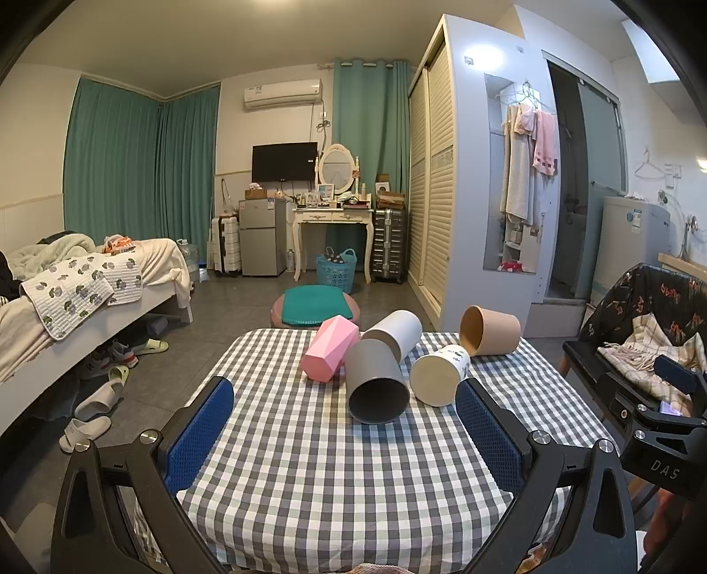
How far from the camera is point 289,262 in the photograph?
2.939 metres

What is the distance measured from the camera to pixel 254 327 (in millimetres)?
1658

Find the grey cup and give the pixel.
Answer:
(376,382)

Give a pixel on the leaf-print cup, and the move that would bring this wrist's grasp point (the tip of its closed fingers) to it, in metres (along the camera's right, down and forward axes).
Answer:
(438, 375), offset (0.116, 0.055, 0.181)

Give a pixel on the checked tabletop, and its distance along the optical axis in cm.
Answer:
[309,477], 22.2 cm

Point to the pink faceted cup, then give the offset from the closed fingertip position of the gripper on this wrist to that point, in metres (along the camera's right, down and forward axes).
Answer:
(329,353), offset (-0.018, 0.034, 0.235)

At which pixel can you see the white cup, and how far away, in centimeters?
(398, 334), 38.5 centimeters

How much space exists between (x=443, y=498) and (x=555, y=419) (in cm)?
20.9

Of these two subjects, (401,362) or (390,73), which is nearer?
(401,362)

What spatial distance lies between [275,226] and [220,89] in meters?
2.116

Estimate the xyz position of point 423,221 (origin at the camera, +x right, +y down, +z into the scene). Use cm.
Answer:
(65.9, -67.1, 209.5)

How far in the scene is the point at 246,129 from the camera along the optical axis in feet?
8.341

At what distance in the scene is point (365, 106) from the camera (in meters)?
2.359

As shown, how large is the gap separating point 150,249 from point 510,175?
203.7 cm

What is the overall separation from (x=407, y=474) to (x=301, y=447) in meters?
0.114

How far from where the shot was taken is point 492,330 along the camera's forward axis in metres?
0.384

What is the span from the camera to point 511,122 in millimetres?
1035

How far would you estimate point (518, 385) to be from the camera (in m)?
0.336

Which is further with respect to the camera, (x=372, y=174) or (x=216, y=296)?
(x=372, y=174)

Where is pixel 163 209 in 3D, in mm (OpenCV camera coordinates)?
(-2443, -1274, 2951)

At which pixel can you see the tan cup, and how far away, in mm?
(488, 331), 383 mm

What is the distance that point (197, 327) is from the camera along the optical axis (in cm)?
162.1

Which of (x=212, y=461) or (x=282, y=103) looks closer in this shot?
(x=212, y=461)
